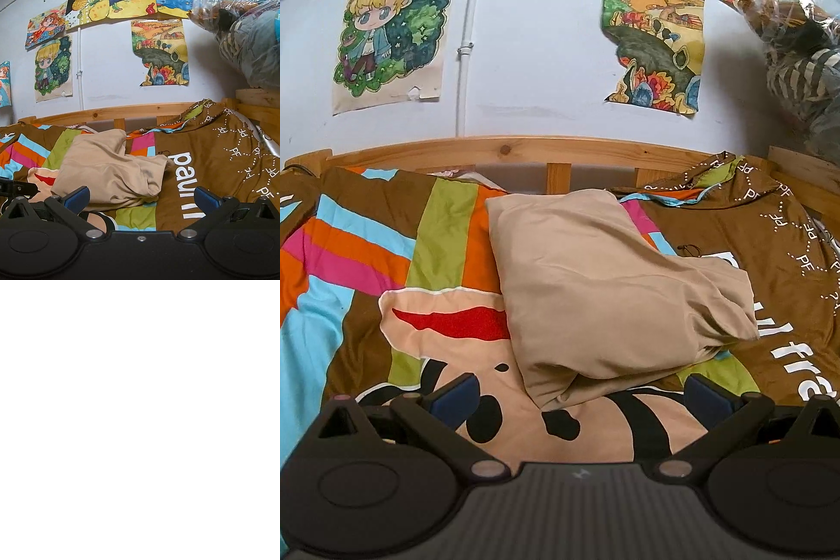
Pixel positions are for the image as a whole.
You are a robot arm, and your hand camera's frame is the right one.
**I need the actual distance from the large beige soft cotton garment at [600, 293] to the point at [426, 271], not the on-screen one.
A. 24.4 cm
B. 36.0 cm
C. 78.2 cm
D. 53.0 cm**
A. 24.4 cm

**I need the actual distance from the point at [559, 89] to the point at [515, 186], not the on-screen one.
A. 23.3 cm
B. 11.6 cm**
A. 23.3 cm

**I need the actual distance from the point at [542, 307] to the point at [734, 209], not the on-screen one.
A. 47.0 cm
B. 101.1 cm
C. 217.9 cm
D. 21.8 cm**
A. 47.0 cm

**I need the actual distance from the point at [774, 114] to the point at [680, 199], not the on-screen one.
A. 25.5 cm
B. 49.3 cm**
B. 49.3 cm

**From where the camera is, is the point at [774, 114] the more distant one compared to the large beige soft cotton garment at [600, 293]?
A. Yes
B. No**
A. Yes

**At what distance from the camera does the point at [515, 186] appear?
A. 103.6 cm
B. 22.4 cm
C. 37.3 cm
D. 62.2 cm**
D. 62.2 cm

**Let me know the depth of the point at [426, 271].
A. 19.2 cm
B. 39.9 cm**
B. 39.9 cm

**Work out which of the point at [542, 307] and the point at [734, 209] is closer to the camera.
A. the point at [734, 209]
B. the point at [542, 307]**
B. the point at [542, 307]

